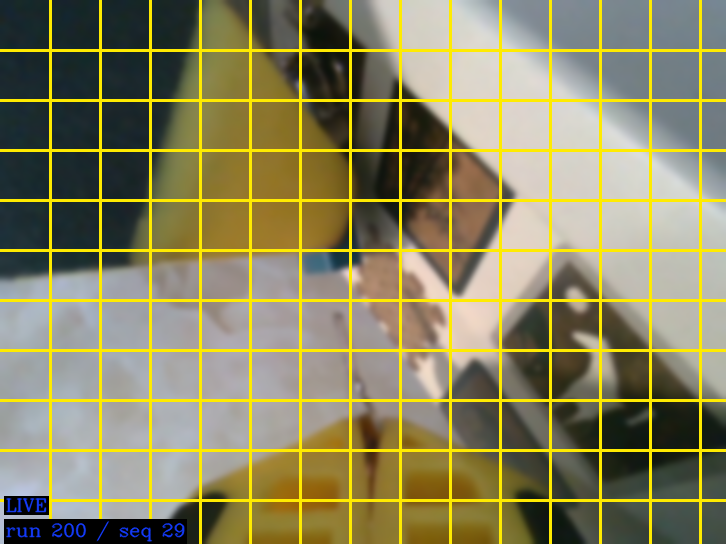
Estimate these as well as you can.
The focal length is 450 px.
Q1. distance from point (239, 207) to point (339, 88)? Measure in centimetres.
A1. around 4.3 cm

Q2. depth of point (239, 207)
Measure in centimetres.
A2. around 6.0 cm

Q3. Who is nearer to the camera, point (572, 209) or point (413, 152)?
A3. point (572, 209)

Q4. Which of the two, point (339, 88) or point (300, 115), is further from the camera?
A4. point (339, 88)

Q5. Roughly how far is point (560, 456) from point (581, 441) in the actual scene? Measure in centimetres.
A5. around 0.9 cm

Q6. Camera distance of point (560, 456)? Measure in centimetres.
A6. around 7.5 cm

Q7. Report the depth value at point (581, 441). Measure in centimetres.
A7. around 6.7 cm

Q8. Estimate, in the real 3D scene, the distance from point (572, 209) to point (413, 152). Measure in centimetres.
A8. around 3.3 cm

